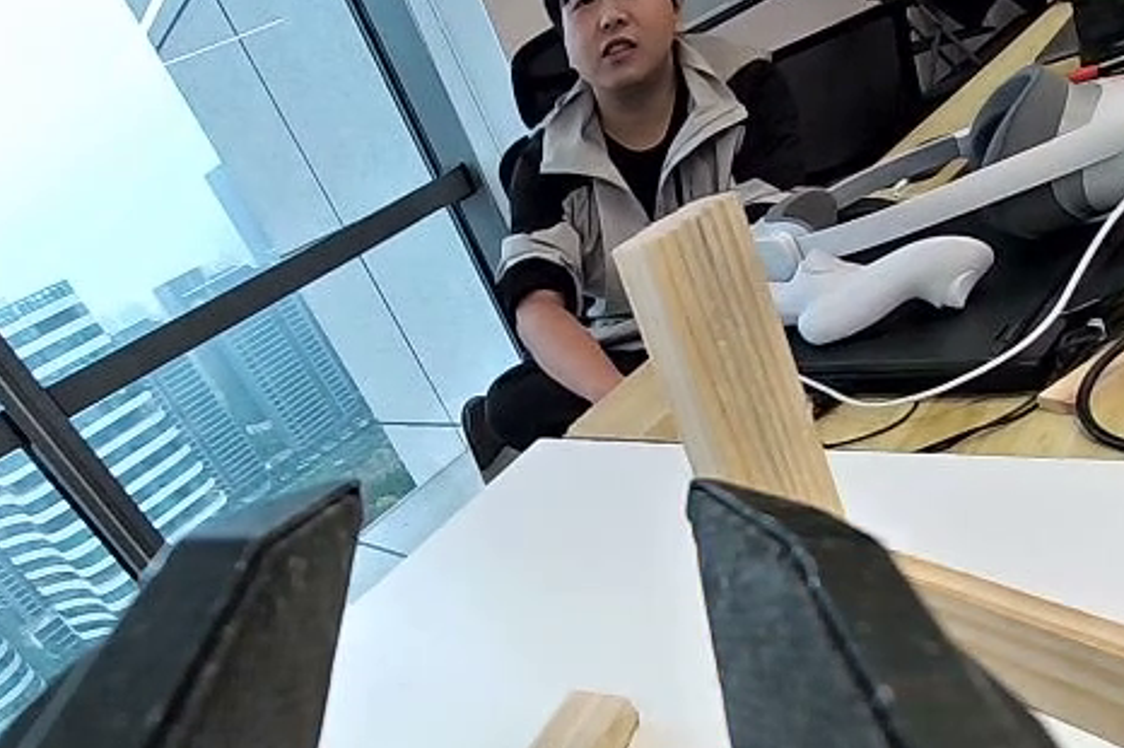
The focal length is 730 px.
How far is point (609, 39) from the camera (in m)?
0.983
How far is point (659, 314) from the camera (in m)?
0.203
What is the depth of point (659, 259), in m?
0.198
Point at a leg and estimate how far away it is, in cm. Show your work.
Pixel: (719, 341)
Opposite edges: (666, 392), (790, 351)
Size in pixels = √((790 - 666)² + (392 - 351)²) = 131 px
True size ≈ 3.8 cm
Distance from the camera = focal length · true size / size in pixels = 730 · 3.8 / 131 = 21.2 cm
